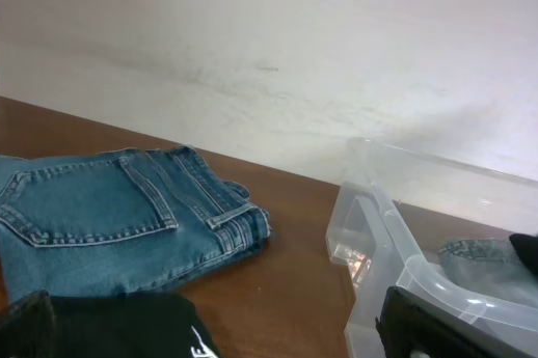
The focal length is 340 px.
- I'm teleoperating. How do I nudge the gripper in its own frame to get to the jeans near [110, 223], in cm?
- left 10.2 centimeters, down 9.4 centimeters, forward 19.4 centimeters
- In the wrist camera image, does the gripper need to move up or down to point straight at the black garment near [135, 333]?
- down
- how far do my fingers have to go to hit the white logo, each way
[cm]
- left 1.0 centimeters, down 14.1 centimeters, forward 9.3 centimeters
